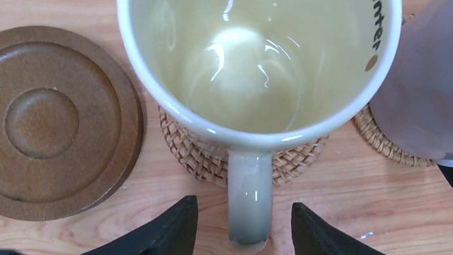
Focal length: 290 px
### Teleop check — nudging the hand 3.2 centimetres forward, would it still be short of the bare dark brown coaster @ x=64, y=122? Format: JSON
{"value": true}

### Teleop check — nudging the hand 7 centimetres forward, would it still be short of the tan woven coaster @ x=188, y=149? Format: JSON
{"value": false}

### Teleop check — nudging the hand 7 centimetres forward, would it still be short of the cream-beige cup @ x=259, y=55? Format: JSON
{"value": false}

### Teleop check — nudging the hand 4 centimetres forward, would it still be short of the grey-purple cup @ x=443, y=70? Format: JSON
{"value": false}

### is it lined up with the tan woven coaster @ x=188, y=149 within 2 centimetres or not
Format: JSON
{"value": false}

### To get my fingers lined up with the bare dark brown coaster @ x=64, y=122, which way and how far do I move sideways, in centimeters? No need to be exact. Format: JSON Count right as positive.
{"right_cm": -11}

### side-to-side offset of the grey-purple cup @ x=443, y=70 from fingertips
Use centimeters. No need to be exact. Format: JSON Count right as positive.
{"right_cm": 8}

